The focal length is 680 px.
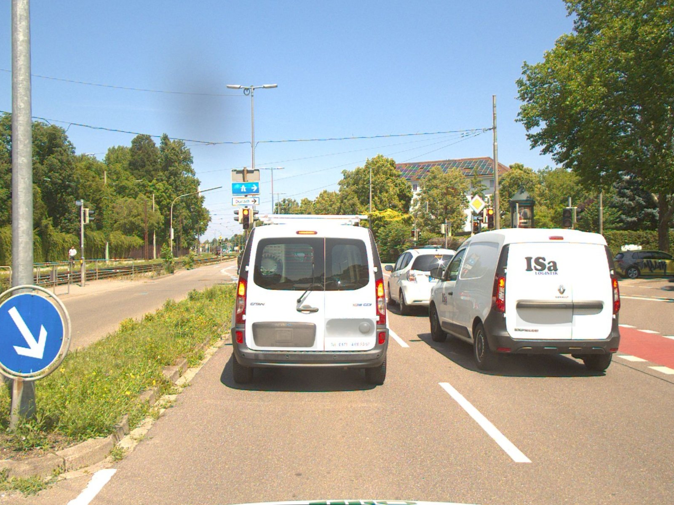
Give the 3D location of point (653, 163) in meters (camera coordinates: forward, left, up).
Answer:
(45.92, -21.23, 5.67)

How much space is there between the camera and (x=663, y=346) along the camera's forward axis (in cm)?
1105

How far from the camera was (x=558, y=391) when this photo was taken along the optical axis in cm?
748

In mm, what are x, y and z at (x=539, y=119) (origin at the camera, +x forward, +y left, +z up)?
(44548, -13211, 8275)

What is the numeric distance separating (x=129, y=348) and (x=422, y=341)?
4940 mm

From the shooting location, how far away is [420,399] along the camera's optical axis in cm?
704

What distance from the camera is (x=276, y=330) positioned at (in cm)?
727

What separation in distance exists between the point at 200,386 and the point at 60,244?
60.3 meters

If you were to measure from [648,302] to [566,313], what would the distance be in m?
13.7

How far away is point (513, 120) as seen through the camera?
44210 mm

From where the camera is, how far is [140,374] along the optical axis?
6999 millimetres

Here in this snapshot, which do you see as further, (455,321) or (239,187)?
(239,187)

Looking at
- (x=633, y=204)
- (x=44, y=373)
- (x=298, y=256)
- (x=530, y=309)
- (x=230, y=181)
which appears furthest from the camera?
(x=633, y=204)

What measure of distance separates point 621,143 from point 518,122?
9461 millimetres

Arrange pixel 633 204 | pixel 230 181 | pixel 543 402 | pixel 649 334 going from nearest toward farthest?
pixel 543 402, pixel 649 334, pixel 230 181, pixel 633 204

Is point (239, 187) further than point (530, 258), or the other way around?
point (239, 187)

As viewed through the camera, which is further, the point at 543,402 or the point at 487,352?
the point at 487,352

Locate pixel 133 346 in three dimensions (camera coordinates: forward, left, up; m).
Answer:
(9.33, 2.80, -1.23)

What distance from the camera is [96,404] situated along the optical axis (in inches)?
212

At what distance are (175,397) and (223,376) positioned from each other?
3.76 feet

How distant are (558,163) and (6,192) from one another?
43.6 meters

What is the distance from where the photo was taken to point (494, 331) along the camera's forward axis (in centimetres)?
850

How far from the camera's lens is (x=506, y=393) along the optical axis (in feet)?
24.1
